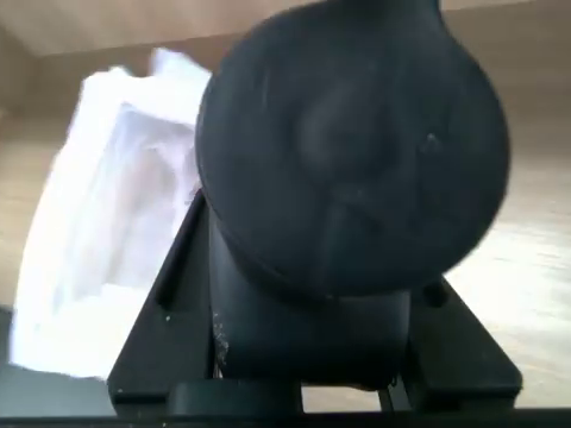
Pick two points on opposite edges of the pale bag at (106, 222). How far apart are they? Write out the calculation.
Real span: about 33.8 cm
Edge pixels: (51, 371), (170, 53)
Span in the image = sqrt((170 - 51)^2 + (371 - 53)^2) = 340 px
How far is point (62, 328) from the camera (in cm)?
37.2
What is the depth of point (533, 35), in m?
0.419
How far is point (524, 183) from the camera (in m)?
0.364
